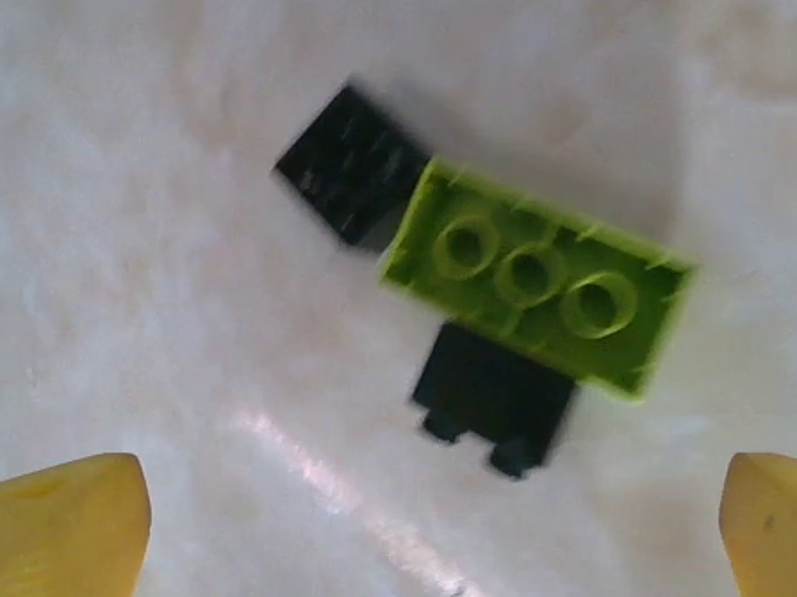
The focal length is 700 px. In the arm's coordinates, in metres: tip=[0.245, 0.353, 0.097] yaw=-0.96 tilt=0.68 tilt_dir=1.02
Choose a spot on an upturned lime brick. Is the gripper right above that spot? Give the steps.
Upturned lime brick: pixel (539, 280)
Going straight down, the gripper lands at: (514, 439)
Gap right in the image ≈ 0.004 m
Gap up in the image ≈ 0.033 m
Image right, in the arm's axes = (cos(yaw), sin(yaw)) = (cos(-0.96), sin(-0.96)) = (0.574, -0.819)
Image up, in the arm's axes = (-sin(yaw), cos(yaw)) = (0.819, 0.574)
Move = gap right × image right + gap up × image up = 0.004 × (0.574, -0.819) + 0.033 × (0.819, 0.574) = (0.029, 0.016) m
Target = tip + move = (0.245, 0.353) + (0.029, 0.016) = (0.274, 0.369) m
Distance to move = √(0.029² + 0.016²) = 0.033 m
Lined up (within 0.02 m)? 0.033 ≥ 0.02, so no
